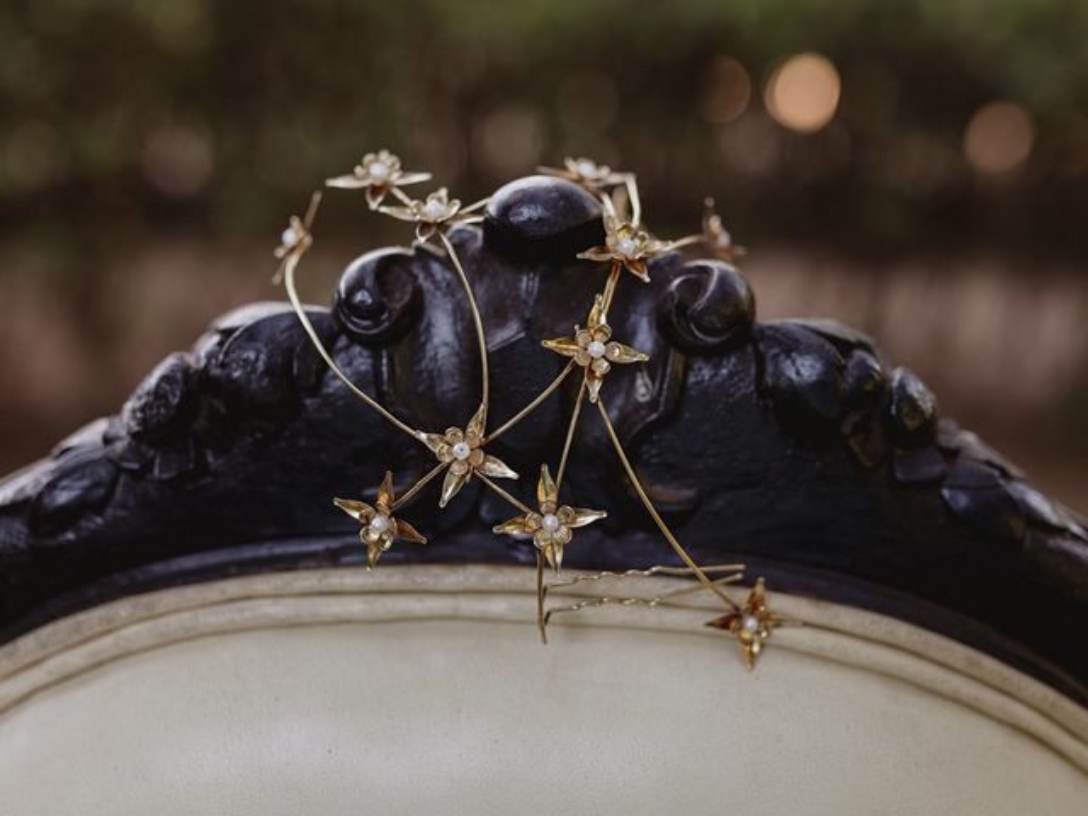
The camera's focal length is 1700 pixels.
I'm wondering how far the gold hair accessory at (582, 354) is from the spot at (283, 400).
8.9 centimetres.
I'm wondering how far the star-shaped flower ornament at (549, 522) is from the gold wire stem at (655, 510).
3.2 centimetres.
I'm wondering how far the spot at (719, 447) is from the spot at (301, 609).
13.5 centimetres.
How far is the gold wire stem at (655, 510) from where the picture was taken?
49.7 centimetres.
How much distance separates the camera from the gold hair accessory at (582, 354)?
48.1 centimetres.
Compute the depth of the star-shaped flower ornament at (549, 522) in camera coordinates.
49.0 centimetres.
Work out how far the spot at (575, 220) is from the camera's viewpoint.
49.3 centimetres.
